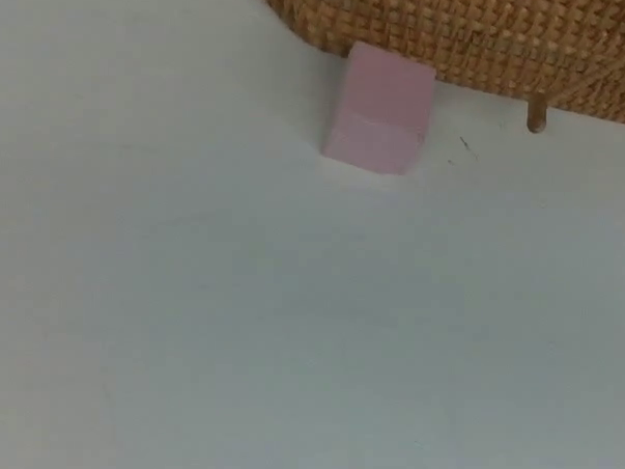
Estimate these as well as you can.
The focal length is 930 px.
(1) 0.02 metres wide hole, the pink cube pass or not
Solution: no
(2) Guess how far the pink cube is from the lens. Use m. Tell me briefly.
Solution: 0.367 metres, roughly.
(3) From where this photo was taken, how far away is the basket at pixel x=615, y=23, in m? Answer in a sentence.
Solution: I'd say 0.372 metres.
